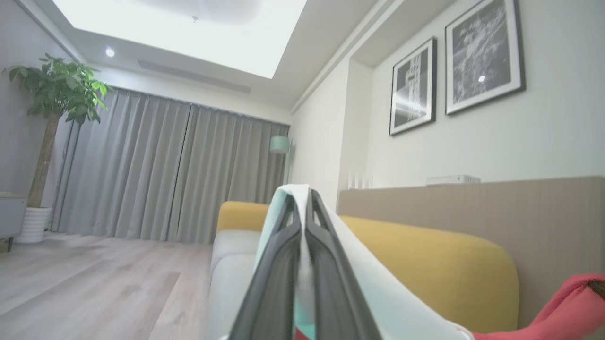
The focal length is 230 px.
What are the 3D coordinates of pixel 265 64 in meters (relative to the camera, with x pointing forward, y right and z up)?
(2.953, -0.458, 1.479)

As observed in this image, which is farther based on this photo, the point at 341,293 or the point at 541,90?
the point at 541,90

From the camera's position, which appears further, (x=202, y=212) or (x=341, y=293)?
(x=202, y=212)

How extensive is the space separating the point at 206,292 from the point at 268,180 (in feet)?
7.374

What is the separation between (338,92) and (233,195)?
86.14 inches

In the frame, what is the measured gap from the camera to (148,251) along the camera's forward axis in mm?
2526

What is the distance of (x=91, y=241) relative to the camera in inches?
103.24

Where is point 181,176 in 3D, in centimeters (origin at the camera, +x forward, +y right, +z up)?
(330.3, -171.9, 4.2)

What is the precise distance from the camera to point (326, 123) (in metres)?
2.460

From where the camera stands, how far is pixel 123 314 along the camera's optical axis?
1224mm

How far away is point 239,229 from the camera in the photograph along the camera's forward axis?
8.885ft

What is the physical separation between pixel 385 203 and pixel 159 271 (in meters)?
1.932

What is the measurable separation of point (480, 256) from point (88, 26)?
3811 mm

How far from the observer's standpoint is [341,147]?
6.711ft

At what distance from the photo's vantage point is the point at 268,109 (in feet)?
12.438

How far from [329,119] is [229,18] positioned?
1442 millimetres

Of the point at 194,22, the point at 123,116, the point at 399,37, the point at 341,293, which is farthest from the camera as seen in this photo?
the point at 123,116

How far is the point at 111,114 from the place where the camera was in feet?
9.988

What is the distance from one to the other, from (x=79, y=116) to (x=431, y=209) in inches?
126.82

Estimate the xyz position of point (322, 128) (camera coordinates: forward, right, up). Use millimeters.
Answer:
(2546, 231, 564)

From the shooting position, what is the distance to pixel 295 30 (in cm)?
224.3

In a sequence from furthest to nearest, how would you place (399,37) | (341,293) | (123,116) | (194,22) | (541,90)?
(123,116), (194,22), (399,37), (541,90), (341,293)
